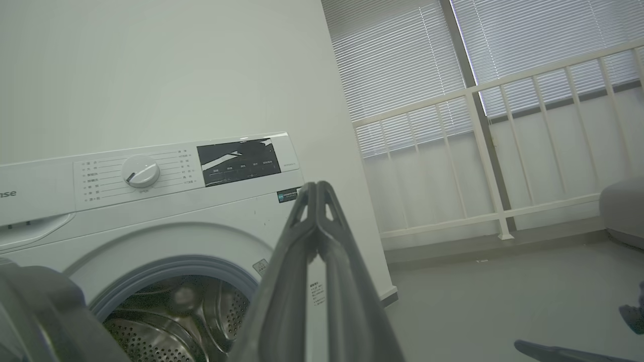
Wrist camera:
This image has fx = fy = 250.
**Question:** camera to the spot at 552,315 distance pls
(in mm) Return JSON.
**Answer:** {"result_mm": 924}

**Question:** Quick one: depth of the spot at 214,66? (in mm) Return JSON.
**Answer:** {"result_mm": 1055}

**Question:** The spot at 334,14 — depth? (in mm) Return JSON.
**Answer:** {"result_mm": 1989}

